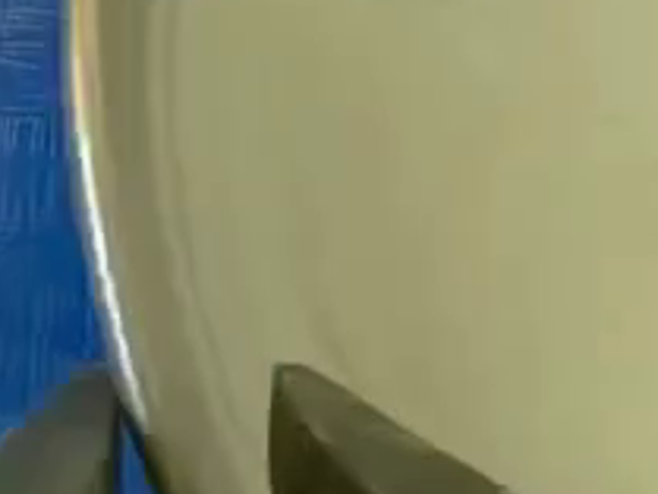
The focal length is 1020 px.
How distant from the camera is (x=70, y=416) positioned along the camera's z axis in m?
0.087

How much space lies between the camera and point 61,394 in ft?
0.306

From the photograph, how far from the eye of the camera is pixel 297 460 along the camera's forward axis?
0.309 ft

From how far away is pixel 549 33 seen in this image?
0.179 m

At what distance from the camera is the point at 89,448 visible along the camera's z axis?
0.081 m

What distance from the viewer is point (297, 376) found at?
0.339 ft

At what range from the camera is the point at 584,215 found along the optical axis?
17.9 cm

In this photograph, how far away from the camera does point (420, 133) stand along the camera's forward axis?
0.160 m

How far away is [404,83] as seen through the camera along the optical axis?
160 mm
